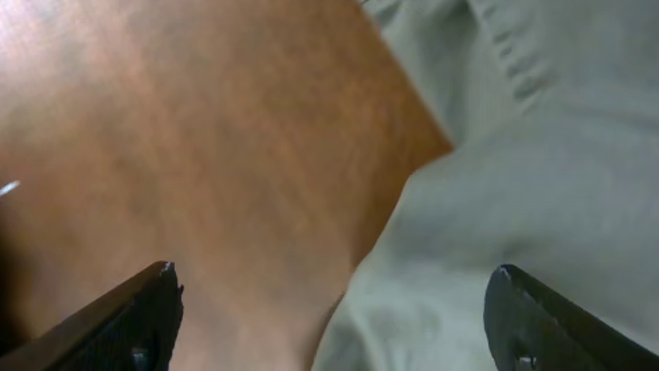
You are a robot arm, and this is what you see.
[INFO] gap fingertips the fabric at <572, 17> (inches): 4
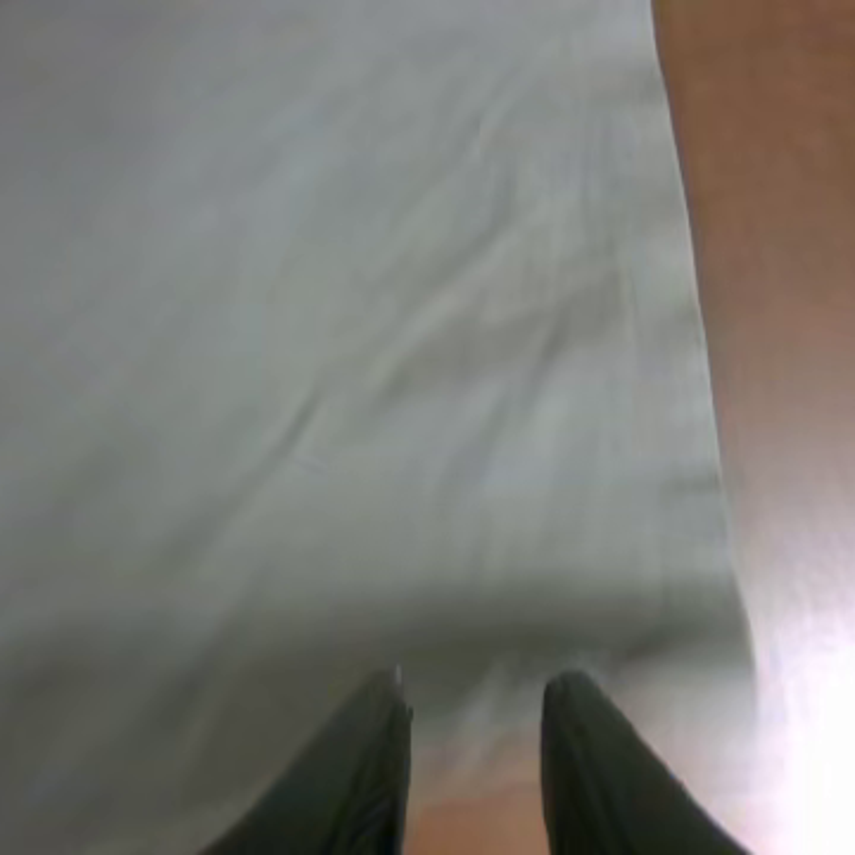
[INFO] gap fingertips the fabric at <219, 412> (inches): 7
